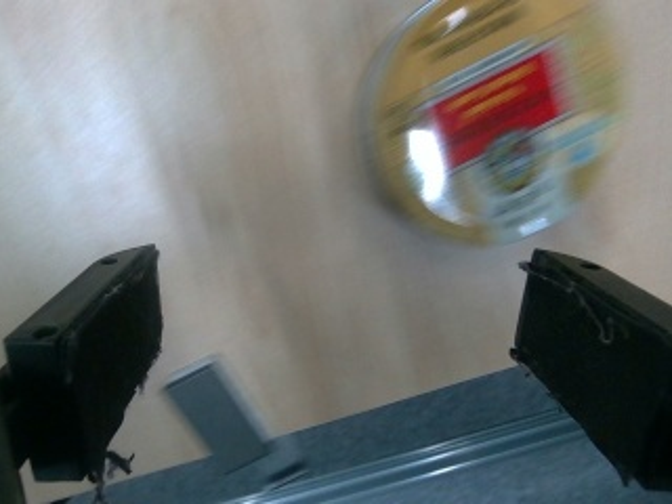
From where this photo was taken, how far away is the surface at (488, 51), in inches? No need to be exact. 5 inches
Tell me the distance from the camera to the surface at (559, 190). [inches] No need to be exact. 5 inches
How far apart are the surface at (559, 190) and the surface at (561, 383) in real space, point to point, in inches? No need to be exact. 3 inches
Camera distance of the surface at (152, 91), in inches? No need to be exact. 5 inches
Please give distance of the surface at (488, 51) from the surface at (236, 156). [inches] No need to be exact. 3 inches
